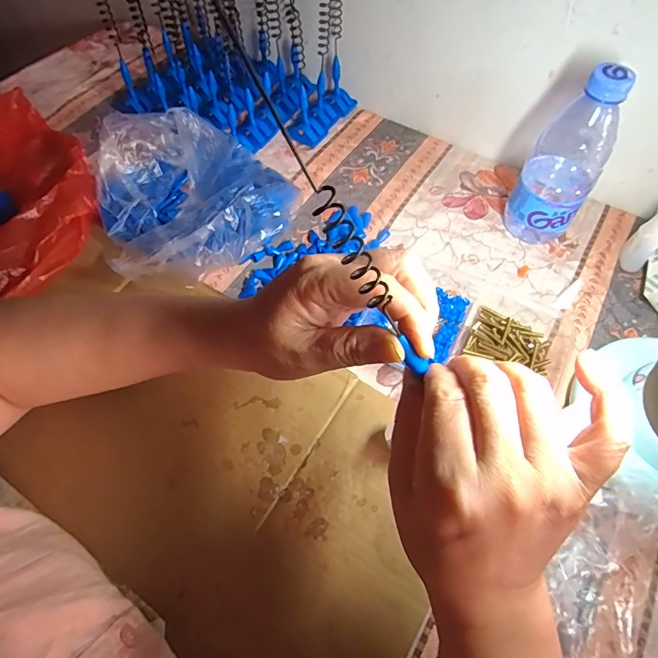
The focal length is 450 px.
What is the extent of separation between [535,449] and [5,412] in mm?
342

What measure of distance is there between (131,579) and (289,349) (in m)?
0.221

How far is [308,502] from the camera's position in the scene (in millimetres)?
340

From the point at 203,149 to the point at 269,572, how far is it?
1.247ft

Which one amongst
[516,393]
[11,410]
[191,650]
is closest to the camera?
[516,393]

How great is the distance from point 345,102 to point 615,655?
23.47 inches

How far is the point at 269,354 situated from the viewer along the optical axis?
0.239 meters

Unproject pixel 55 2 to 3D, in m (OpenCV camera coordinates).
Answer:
(-0.538, -0.641, 0.889)

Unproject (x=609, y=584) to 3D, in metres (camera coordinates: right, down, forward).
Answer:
(0.194, 0.177, 0.314)

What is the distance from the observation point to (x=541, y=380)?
185 mm

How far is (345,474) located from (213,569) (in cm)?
11.4

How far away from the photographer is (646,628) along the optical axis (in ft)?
0.994

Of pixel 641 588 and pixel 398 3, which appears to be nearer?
pixel 641 588

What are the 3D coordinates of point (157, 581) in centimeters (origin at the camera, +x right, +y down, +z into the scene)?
(-12.0, 17.7, 31.7)

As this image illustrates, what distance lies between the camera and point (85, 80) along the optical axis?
600mm

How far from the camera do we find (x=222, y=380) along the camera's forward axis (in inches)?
15.14

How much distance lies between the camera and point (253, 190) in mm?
448

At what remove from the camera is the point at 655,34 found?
0.381 metres

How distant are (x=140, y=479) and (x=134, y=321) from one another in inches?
5.72

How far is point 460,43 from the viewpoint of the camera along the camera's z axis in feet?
1.545

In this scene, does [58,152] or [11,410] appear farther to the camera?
[58,152]

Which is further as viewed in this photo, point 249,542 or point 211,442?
point 211,442

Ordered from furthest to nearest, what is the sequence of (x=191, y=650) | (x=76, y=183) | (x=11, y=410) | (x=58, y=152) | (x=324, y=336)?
(x=58, y=152) > (x=76, y=183) > (x=11, y=410) > (x=191, y=650) > (x=324, y=336)
